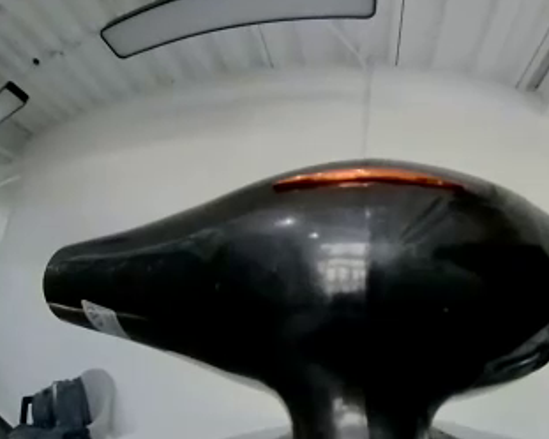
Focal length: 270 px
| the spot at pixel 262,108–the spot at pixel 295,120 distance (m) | 0.234 |
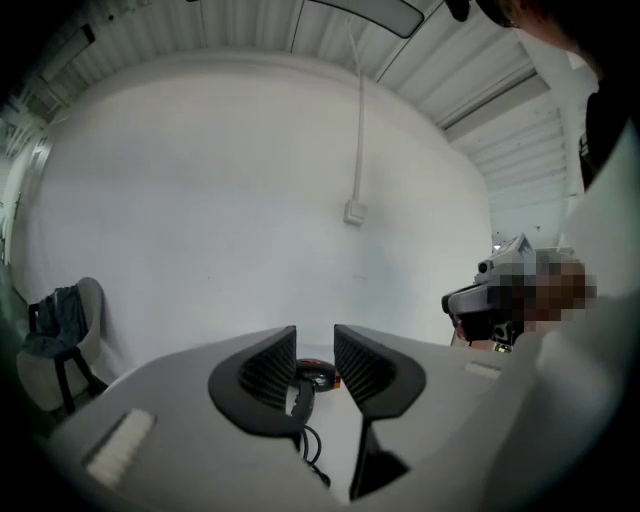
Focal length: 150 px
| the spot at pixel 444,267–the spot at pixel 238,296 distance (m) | 1.193 |
